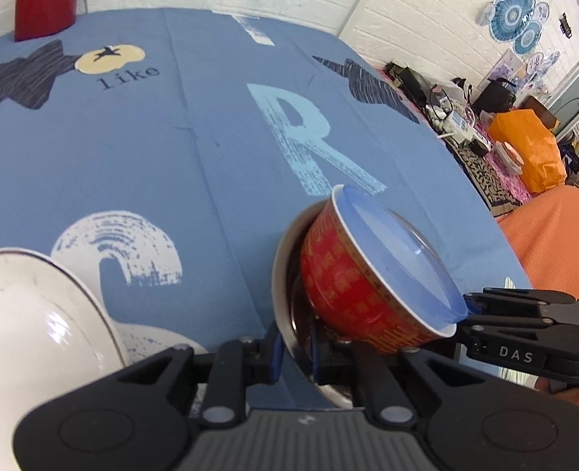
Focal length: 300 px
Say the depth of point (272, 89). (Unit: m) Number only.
0.386
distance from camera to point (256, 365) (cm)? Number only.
9.4
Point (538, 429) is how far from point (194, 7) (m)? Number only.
0.789
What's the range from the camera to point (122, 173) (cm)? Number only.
22.9
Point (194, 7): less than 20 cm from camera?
Nope.
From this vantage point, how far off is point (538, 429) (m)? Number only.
0.038
